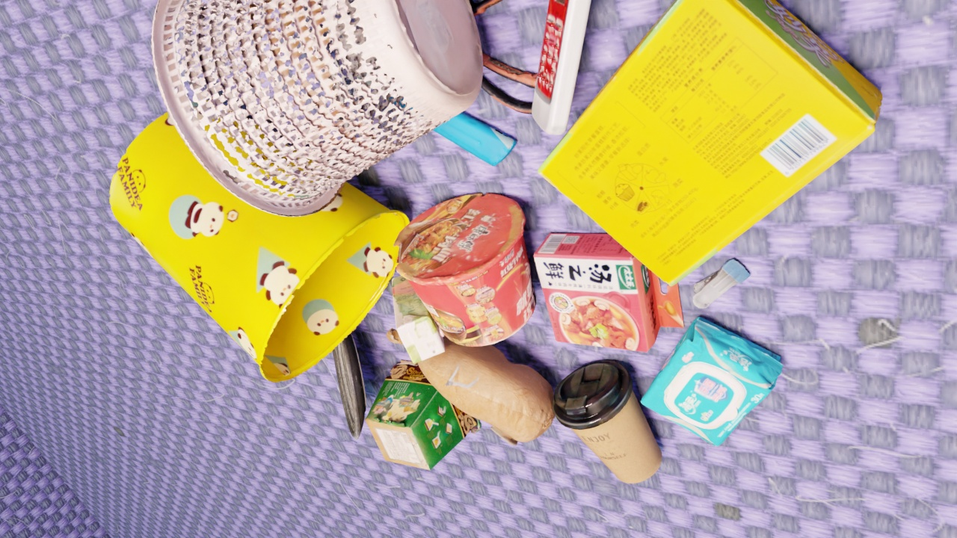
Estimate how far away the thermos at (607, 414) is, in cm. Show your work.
Opposite edges: (585, 364), (633, 484)
Real size across the line of sight ≈ 14.3 cm
Size in pixels = √((633 − 585)² + (484 − 364)²) = 129 px
Focal length ≈ 690 px
Depth = focal length × real size ÷ size in pixels = 690 × 14.3 ÷ 129 = 76.5 cm
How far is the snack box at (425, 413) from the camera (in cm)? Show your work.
Opposite edges: (385, 378), (458, 443)
Real size across the line of sight ≈ 13.1 cm
Size in pixels = √((458 − 385)² + (443 − 378)²) = 98 px
Depth = focal length × real size ÷ size in pixels = 690 × 13.1 ÷ 98 = 92.2 cm
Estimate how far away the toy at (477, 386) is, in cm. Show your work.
Opposite edges: (425, 359), (541, 435)
Real size across the line of sight ≈ 16.1 cm
Size in pixels = √((541 − 425)² + (435 − 359)²) = 139 px
Depth = focal length × real size ÷ size in pixels = 690 × 16.1 ÷ 139 = 79.9 cm
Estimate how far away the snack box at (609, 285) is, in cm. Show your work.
Opposite edges: (542, 290), (679, 290)
Real size across the line of sight ≈ 13.7 cm
Size in pixels = 679 − 542 = 137 px
Depth = focal length × real size ÷ size in pixels = 690 × 13.7 ÷ 137 = 69.0 cm
